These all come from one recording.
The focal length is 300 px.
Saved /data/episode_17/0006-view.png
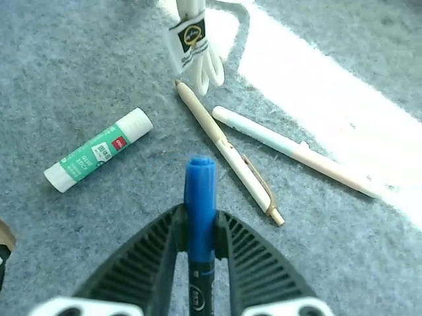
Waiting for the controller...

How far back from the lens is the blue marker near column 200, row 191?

~11.8 centimetres

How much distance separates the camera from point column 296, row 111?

~25.1 centimetres

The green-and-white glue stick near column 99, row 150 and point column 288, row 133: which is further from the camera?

point column 288, row 133

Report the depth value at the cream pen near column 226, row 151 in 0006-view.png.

~22.3 centimetres

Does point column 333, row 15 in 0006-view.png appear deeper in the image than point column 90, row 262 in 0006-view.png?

yes

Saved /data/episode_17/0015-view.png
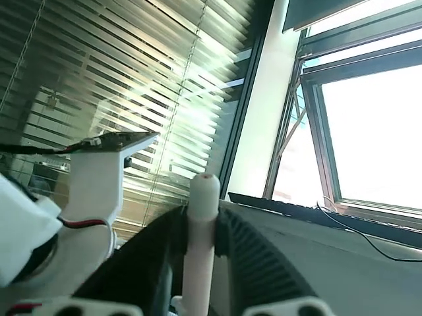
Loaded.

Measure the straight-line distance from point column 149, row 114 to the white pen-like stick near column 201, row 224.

~61.3 centimetres

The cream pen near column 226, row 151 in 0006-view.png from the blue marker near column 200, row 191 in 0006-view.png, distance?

~10.7 centimetres

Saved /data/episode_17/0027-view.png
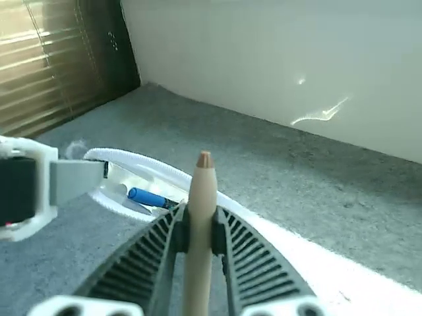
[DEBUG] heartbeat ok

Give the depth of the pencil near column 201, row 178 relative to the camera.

~12.2 centimetres

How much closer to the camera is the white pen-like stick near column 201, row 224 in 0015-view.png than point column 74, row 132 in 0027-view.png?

47.7 centimetres

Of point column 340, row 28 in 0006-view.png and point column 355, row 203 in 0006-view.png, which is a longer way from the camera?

point column 340, row 28 in 0006-view.png

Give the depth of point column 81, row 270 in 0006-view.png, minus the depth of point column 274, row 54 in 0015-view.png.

-68.0 centimetres

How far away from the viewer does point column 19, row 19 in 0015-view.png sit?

~55.1 centimetres

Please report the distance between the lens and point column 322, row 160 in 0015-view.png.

~100.5 centimetres

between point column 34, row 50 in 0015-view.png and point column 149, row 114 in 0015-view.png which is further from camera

point column 149, row 114 in 0015-view.png

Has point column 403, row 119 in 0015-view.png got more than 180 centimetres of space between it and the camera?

no

